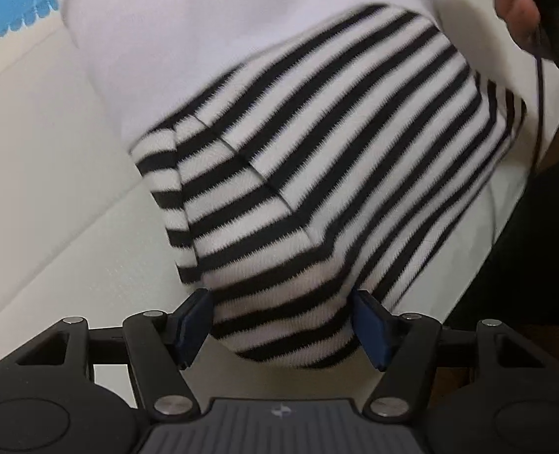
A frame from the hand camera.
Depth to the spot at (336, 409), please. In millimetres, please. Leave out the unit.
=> 62
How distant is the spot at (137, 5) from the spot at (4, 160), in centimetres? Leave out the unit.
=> 12.3
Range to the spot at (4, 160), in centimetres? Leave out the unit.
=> 17.9
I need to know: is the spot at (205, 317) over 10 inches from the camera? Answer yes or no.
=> no
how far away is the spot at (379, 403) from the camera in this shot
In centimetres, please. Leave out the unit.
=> 6.3
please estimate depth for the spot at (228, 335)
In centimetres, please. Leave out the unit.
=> 16.2
